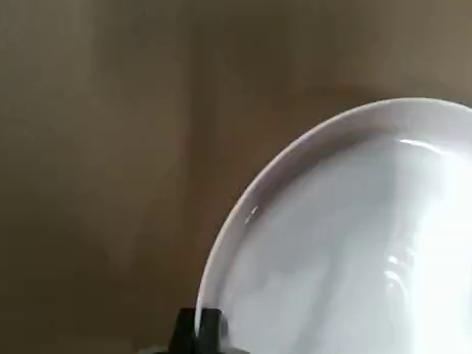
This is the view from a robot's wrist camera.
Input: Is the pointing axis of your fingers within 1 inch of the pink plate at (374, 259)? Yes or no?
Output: No.
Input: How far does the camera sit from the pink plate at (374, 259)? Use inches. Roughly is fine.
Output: 7 inches.
